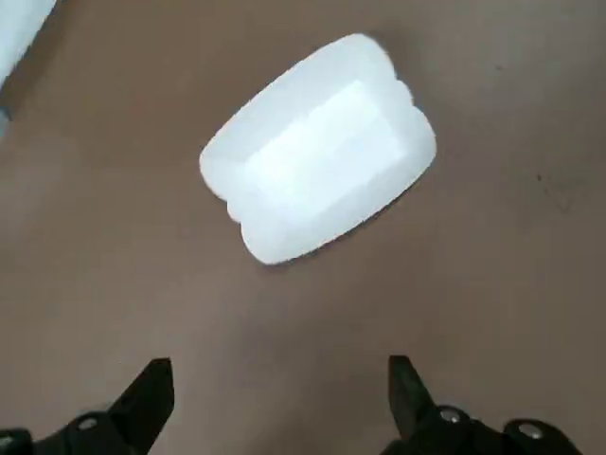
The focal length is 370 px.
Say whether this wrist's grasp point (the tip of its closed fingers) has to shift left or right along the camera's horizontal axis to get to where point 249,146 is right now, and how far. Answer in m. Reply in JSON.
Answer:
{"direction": "left", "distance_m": 0.031}

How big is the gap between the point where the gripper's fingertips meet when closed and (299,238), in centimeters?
11.9

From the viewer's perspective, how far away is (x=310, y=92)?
0.246m

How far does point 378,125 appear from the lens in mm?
245

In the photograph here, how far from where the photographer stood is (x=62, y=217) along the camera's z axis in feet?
1.156

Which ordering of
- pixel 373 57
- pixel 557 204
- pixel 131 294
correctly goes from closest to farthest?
pixel 373 57 < pixel 557 204 < pixel 131 294

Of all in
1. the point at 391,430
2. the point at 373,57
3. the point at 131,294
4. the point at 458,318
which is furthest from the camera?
the point at 131,294

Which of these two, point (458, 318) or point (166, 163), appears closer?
point (458, 318)

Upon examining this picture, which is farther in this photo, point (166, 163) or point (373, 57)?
point (166, 163)

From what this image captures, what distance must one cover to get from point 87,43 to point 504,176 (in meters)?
0.362

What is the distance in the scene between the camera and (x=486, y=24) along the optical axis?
0.246 metres

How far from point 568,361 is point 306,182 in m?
0.230

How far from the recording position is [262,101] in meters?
0.251

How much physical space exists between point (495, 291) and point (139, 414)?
0.247 metres

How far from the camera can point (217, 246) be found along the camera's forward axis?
1.041ft

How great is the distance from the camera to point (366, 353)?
297 mm

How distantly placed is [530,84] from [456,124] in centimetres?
5.2

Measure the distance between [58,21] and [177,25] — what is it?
12.0 centimetres

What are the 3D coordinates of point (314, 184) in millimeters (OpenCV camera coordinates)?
(8, -33, 275)

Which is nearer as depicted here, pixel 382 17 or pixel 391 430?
pixel 382 17

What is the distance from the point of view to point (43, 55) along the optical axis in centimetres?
33.5

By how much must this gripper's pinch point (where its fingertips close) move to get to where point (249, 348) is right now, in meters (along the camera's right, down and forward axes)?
(-0.040, 0.050, 0.167)

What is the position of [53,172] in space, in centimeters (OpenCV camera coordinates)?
(-24.0, -5.5, 34.8)

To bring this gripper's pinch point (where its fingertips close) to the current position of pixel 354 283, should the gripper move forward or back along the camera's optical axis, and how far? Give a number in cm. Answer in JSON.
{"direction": "forward", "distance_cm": 13.7}

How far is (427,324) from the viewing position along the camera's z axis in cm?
28.3

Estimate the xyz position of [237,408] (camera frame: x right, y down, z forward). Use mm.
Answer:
(-61, 164, 334)

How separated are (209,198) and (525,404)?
0.971ft
